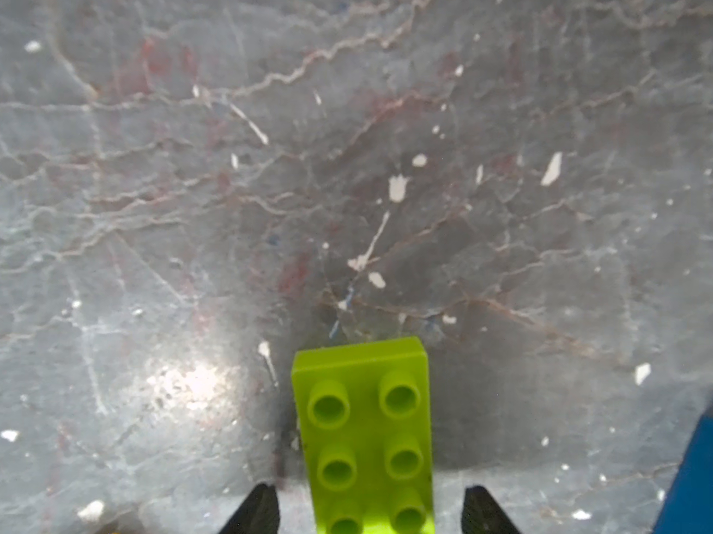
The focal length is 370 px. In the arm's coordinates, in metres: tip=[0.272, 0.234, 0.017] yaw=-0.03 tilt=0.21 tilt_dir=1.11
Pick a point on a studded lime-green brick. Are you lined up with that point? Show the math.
Studded lime-green brick: at (365, 418)
Going straight down, the gripper lands at: (379, 501)
Gap right in the picture ≈ -0.004 m
Gap up in the picture ≈ 0.026 m
Picture right, in the arm's axes = (cos(yaw), sin(yaw)) = (cos(-0.03), sin(-0.03)) = (1.000, -0.030)
Picture up, in the arm's axes = (-sin(yaw), cos(yaw)) = (0.030, 1.000)
Move = gap right * picture right + gap up * picture up = -0.004 * (1.000, -0.030) + 0.026 * (0.030, 1.000) = (-0.003, 0.026) m
Goal = tip + move = (0.272, 0.234) + (-0.003, 0.026) = (0.269, 0.260) m
Length of the move = sqrt((-0.003)^2 + 0.026^2) = 0.026 m
Lined up (within 0.02 m)? 0.026 >= 0.02, so no
